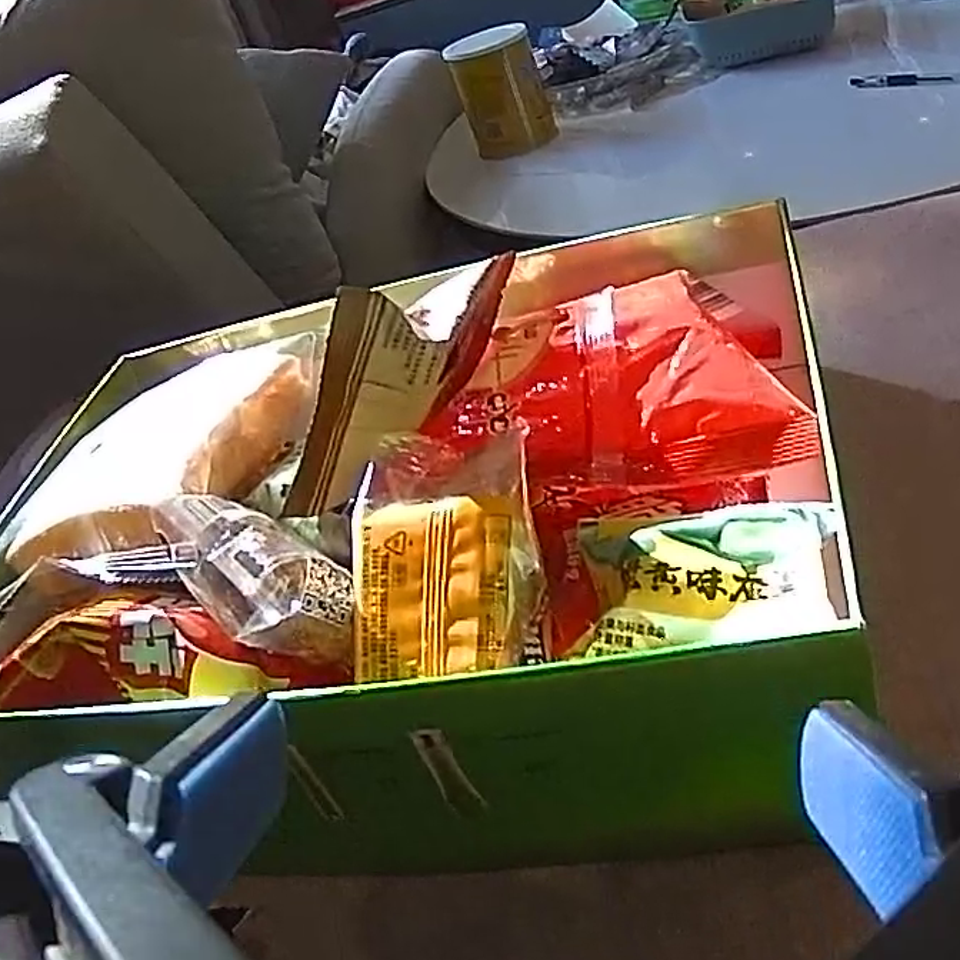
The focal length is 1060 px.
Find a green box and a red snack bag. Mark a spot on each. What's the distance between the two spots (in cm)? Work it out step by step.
Green box: at (656, 750), depth ≈ 20.7 cm
Red snack bag: at (623, 383), depth ≈ 29.0 cm
Difference in the image plane ≈ 7.9 cm
Depth difference = 29.0 − 20.7 = 8.3 cm
Distance = √(difference in the image plane² + depth difference²) = √(7.9² + 8.3²) = 11.5 cm
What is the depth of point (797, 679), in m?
0.19
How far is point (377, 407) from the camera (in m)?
0.29
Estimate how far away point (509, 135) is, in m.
0.98
